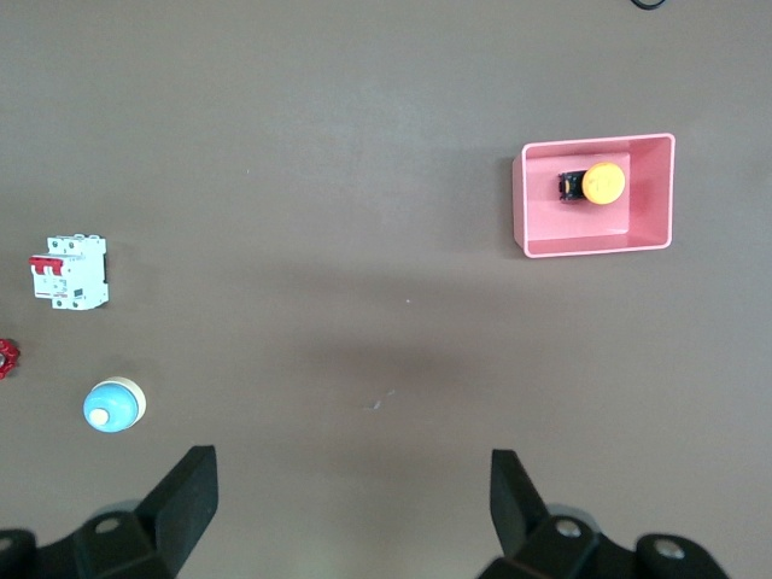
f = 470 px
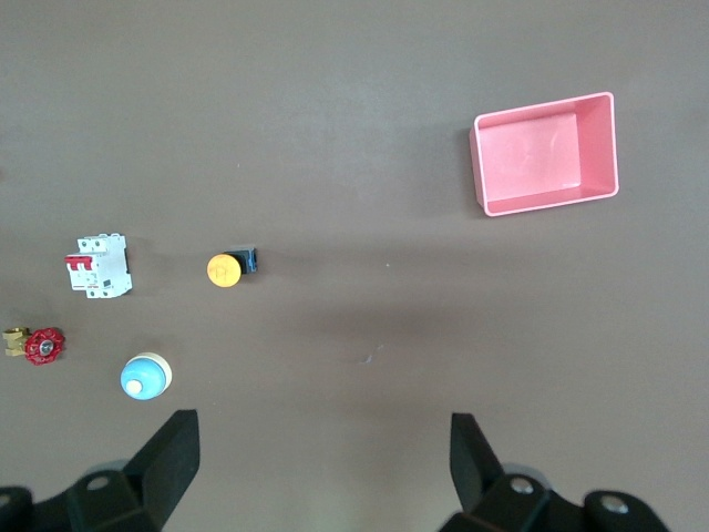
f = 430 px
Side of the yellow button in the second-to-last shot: right.
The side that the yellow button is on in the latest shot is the left.
